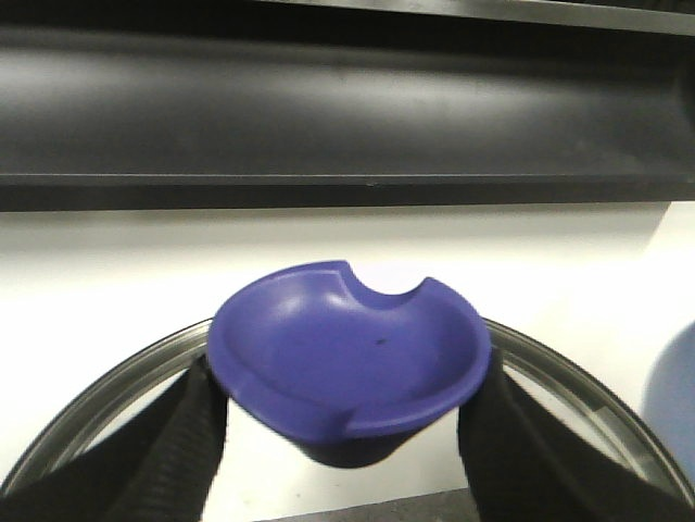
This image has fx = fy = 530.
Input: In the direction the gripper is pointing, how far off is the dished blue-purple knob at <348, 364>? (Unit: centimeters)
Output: 0.6cm
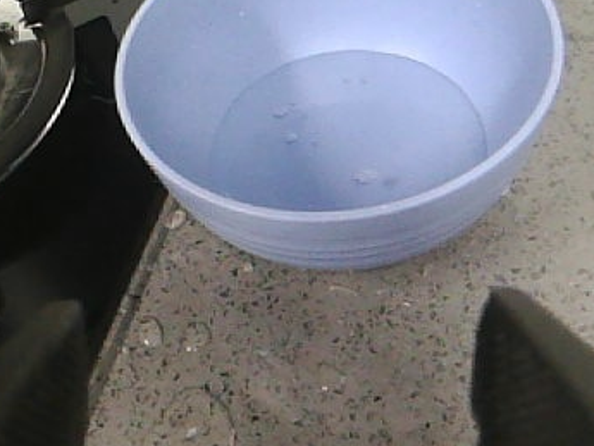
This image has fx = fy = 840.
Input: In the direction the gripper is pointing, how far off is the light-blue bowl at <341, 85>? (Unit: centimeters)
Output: 23.1cm
